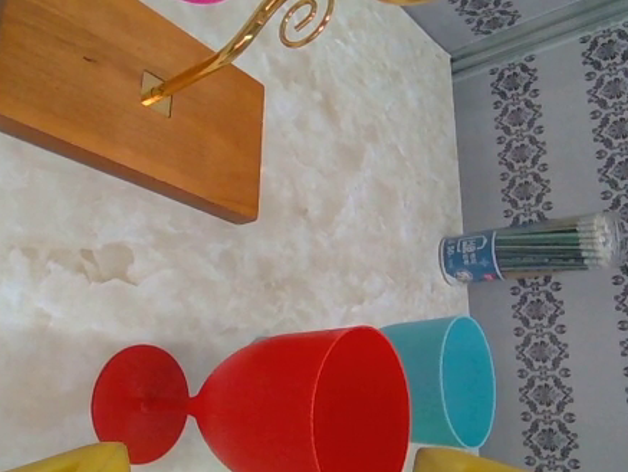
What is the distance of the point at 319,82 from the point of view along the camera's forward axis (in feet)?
1.934

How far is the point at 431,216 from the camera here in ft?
2.492

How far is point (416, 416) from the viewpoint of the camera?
33.2cm

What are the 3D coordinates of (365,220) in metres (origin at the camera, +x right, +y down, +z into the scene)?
(0.055, -0.015, 0.618)

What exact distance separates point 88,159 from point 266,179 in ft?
0.595

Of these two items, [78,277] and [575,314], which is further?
[575,314]

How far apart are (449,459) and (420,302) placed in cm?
62.1

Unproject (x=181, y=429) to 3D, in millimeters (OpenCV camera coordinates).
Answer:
(-89, 130, 368)

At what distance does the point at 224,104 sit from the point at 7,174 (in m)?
0.177

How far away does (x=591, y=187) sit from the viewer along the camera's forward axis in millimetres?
824

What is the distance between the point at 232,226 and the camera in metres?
0.446

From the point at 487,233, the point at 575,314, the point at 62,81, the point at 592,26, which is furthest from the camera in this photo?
the point at 592,26

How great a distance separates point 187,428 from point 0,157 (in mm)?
209

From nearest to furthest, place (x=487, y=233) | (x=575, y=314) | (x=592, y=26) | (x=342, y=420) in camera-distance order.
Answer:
(x=342, y=420) → (x=487, y=233) → (x=575, y=314) → (x=592, y=26)

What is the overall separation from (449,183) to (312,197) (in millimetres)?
348

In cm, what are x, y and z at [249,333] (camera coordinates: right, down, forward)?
(-5.1, 7.7, 44.2)

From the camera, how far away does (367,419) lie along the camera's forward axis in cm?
28.9

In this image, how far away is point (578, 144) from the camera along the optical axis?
0.847m

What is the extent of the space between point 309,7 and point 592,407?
2.021 feet

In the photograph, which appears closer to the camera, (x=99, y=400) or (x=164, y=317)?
(x=99, y=400)

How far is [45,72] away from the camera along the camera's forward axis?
313 millimetres

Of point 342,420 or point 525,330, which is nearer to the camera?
point 342,420

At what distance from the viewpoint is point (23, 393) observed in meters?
0.289
